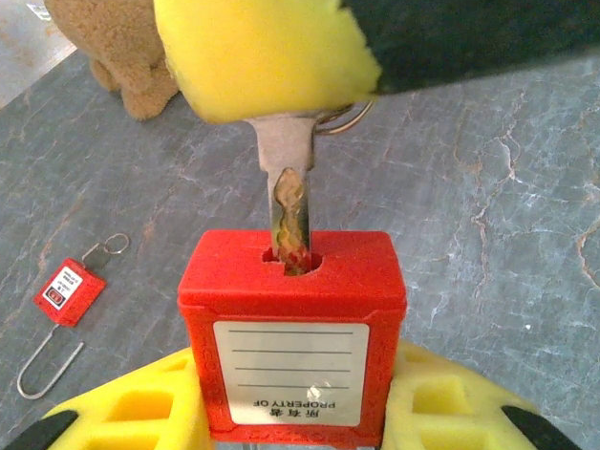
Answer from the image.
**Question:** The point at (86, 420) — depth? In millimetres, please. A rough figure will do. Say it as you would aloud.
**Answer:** sixty millimetres

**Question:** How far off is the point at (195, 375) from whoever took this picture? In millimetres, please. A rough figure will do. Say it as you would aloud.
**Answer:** seventy-four millimetres

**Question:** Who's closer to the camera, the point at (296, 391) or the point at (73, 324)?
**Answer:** the point at (296, 391)

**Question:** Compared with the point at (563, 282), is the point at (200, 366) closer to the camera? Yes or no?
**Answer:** yes

